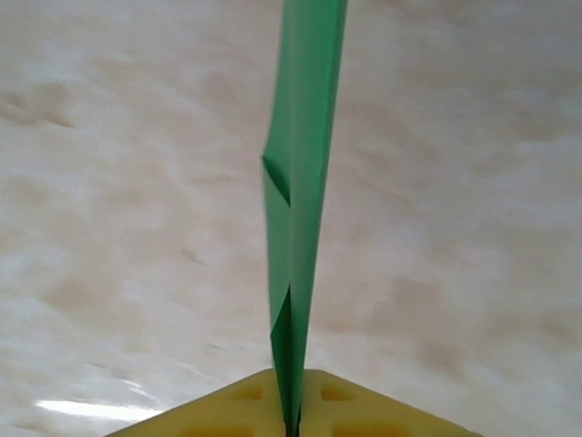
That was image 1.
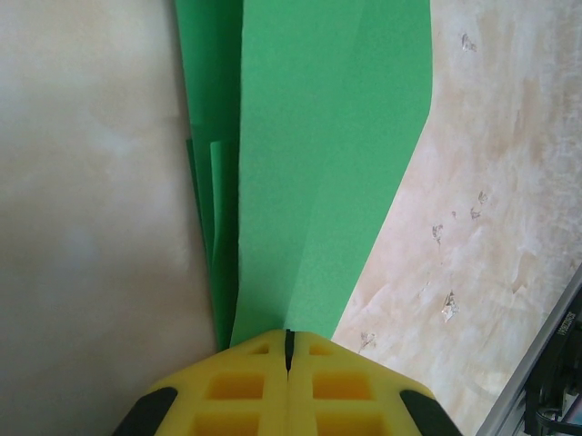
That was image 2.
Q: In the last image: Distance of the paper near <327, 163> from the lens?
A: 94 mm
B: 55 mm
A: A: 94 mm
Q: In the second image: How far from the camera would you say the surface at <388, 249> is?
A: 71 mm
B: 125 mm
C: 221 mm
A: B: 125 mm
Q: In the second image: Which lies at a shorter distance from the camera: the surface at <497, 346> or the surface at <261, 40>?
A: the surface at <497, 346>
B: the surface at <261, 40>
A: B: the surface at <261, 40>
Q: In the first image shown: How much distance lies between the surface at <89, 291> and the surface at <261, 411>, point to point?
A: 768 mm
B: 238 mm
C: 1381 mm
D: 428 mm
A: B: 238 mm
